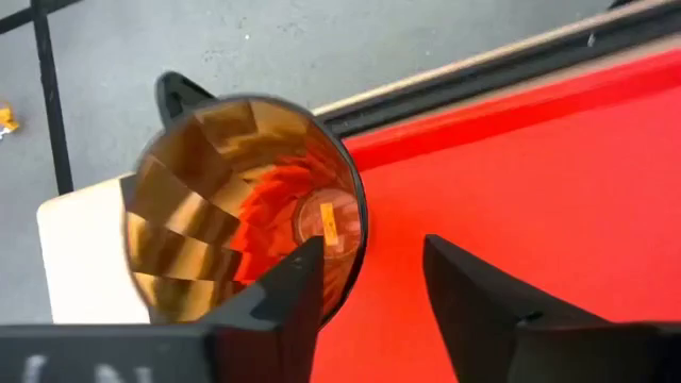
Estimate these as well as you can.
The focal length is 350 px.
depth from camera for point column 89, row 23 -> approx. 138.5 cm
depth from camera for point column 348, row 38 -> approx. 119.0 cm
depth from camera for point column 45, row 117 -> approx. 136.1 cm
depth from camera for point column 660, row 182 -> approx. 22.8 cm
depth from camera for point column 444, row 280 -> approx. 8.7 cm
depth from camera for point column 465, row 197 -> approx. 24.8 cm
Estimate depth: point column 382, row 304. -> approx. 25.0 cm
